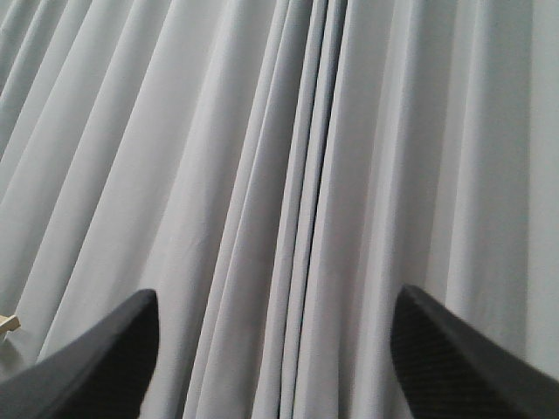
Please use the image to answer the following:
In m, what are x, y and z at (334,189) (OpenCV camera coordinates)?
(0.083, -0.016, 0.677)

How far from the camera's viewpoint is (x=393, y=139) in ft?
2.167

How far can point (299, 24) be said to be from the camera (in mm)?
812

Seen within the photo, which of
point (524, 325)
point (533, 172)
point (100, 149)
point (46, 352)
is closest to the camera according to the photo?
point (524, 325)

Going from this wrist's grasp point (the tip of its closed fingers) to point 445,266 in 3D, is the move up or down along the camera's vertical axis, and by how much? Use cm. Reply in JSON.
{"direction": "down", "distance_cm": 6.2}

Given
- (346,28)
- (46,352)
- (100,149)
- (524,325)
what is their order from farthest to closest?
(100,149) > (46,352) > (346,28) > (524,325)

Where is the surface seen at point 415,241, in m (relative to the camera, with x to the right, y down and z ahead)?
(0.196, 0.061, 0.636)

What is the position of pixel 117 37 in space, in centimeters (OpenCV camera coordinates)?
(-40.9, -40.3, 106.6)

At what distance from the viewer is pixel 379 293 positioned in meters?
0.607

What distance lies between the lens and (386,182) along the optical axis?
2.141 feet

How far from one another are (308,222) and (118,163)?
0.458 meters

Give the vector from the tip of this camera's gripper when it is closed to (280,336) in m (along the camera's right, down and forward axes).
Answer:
(-0.004, 0.175, 0.533)

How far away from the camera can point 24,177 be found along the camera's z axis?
98.5 cm

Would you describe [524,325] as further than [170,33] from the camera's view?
No

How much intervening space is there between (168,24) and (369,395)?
853 millimetres

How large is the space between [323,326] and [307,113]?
0.349 meters

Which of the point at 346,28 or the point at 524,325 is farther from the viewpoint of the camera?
the point at 346,28

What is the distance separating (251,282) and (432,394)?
2.111 feet

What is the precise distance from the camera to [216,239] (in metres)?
0.793

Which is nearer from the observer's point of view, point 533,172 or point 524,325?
point 524,325

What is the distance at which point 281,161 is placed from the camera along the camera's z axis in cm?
77.2

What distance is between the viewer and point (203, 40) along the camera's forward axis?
0.964 m

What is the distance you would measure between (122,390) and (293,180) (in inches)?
24.55

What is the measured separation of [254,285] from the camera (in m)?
0.723

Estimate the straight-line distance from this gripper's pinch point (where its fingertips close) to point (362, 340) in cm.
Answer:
54.5

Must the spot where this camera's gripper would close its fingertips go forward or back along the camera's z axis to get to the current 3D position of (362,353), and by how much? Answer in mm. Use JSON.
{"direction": "forward", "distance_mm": 495}

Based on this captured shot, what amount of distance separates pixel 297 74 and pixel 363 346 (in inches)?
19.53
